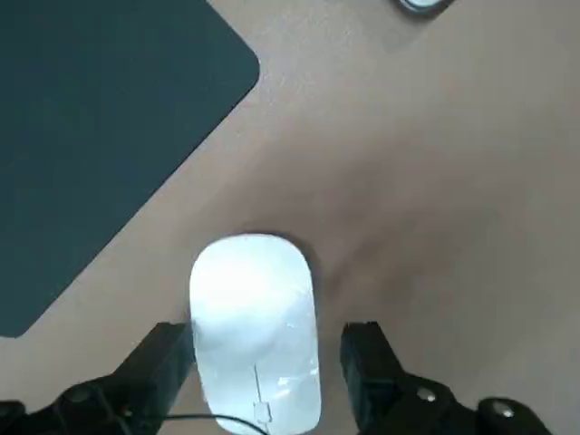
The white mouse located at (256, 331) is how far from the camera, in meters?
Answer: 0.158
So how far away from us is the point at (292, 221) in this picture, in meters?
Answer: 0.171
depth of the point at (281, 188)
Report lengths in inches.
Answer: 6.6
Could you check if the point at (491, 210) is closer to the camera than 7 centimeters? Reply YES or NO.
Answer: NO
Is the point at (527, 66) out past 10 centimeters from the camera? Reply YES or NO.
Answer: YES
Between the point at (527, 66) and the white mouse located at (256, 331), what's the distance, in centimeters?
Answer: 16.4
